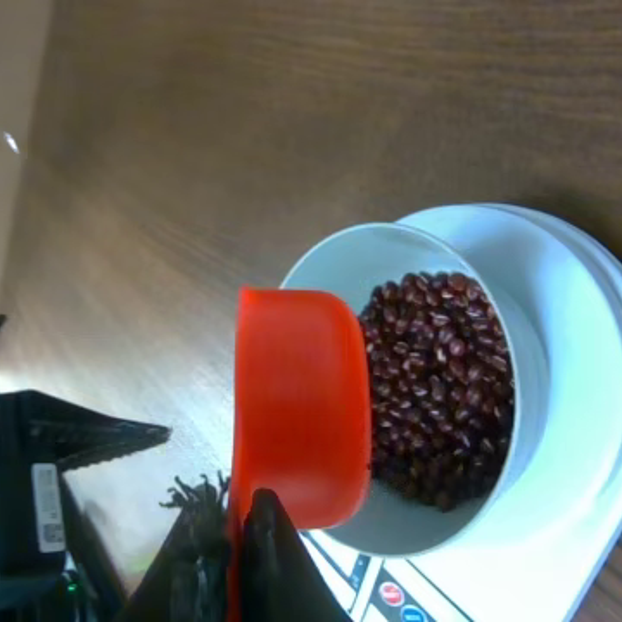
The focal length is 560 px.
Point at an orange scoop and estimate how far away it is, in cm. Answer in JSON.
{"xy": [301, 365], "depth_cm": 10.8}
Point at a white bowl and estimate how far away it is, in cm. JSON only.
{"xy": [370, 253], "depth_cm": 23.3}
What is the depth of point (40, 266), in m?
0.790
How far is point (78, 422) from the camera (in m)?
0.276
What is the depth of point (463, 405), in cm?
21.5
